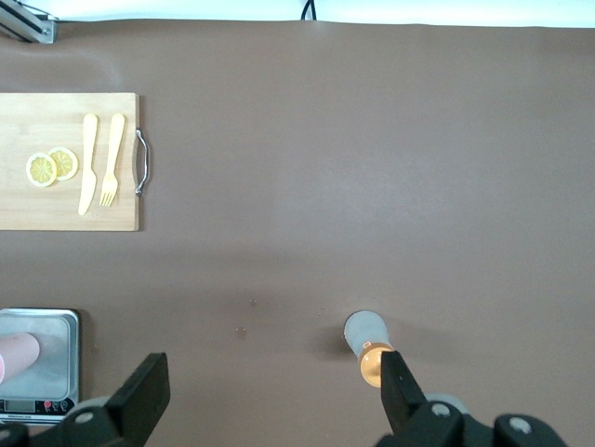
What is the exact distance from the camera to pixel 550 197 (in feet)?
1.959

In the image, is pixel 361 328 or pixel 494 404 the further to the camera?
pixel 494 404

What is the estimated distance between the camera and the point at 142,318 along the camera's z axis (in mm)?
640

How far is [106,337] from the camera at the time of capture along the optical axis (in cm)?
64.4

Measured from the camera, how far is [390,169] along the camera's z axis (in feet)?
2.005

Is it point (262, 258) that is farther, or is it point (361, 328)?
point (262, 258)

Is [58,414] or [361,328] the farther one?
[58,414]

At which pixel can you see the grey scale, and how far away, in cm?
(42,364), 61.2 cm

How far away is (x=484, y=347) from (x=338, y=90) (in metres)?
0.504

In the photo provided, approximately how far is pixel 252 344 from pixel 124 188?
1.155 ft

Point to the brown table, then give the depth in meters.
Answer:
(372, 140), 0.612 meters

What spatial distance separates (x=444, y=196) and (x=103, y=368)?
0.675 metres

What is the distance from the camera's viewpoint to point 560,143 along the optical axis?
1.950 feet

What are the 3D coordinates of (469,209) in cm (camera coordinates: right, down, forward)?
(28.6, -2.5, 60.5)

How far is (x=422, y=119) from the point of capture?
23.87 inches

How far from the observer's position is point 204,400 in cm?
63.7

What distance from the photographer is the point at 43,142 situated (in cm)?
62.7

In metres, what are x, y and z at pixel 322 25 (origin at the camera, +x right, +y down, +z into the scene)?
(0.038, -0.341, 0.613)

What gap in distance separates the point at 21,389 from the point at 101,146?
1.442 feet
